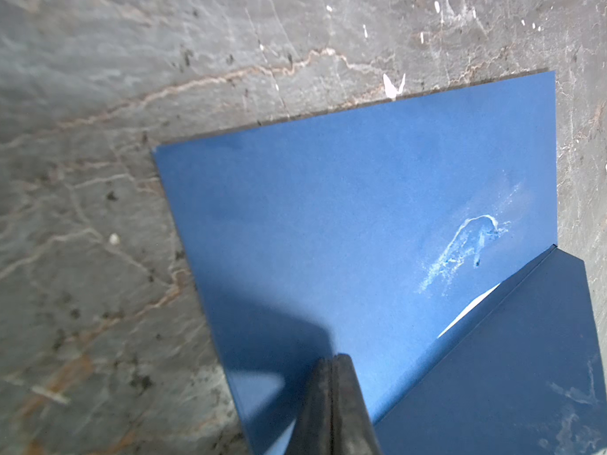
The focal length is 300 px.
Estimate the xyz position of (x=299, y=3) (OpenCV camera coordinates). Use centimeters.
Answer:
(-0.1, -5.9, 8.0)

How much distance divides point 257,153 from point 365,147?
0.127 feet

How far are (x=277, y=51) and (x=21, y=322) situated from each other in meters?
0.079

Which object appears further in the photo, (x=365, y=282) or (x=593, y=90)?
(x=593, y=90)

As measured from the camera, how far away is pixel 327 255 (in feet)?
0.313

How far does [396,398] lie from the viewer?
0.119 metres

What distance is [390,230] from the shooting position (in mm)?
108

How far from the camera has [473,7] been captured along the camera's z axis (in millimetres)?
119

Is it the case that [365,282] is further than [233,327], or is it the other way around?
[365,282]

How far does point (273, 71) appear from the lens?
0.260ft

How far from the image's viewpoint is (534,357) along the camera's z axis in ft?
0.411

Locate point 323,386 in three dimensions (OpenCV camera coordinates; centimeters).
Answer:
(0.6, 4.0, 8.2)

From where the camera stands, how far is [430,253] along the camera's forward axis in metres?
0.121

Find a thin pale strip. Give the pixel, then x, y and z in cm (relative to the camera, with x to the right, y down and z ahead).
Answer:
(468,309), at (8.1, 3.7, 14.0)

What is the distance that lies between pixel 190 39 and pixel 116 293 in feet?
0.183

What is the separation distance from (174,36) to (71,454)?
8.7 cm

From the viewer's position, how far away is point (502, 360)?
127mm

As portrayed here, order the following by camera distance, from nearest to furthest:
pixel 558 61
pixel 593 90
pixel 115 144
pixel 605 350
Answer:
pixel 115 144
pixel 558 61
pixel 593 90
pixel 605 350
